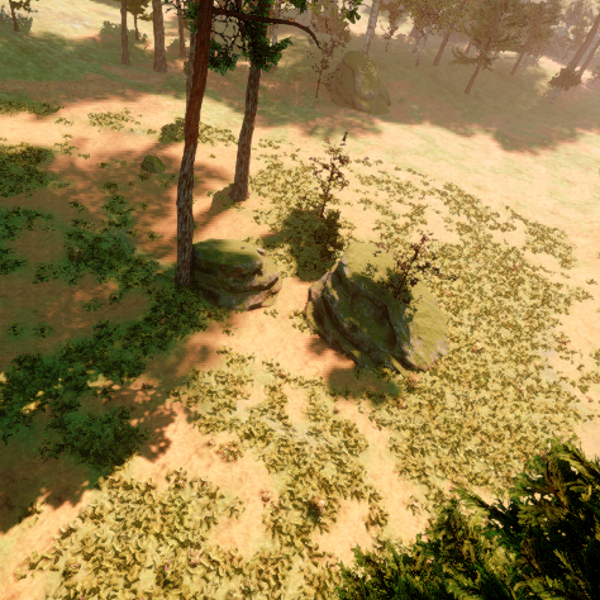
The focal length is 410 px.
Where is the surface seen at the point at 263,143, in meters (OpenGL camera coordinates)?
(-3.40, 14.41, -36.51)

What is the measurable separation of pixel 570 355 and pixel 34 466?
85.7ft

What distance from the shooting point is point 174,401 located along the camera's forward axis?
54.8 feet

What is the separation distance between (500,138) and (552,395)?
121ft

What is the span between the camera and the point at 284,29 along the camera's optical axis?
195 ft

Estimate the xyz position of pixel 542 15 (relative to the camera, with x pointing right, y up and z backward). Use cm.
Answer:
(3165, 3743, -5383)

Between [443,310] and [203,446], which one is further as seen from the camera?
[443,310]

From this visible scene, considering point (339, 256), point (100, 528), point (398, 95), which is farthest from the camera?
point (398, 95)

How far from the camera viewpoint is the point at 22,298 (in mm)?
18381

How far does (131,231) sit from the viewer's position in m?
23.8

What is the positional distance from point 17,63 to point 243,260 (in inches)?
1230

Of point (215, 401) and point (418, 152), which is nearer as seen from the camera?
point (215, 401)

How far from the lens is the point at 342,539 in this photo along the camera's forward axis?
14.4m

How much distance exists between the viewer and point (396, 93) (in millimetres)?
51169

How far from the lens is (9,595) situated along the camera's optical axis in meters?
10.8

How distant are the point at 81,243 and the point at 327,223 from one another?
45.4 feet

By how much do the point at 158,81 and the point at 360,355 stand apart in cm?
3641

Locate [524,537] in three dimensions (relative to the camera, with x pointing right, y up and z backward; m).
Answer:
(1.75, -1.85, -3.37)

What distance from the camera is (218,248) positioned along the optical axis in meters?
21.3

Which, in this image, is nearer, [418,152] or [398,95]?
[418,152]

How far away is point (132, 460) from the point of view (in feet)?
47.6

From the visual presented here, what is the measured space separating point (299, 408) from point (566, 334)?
1722cm

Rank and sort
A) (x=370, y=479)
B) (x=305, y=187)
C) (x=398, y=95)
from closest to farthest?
(x=370, y=479), (x=305, y=187), (x=398, y=95)
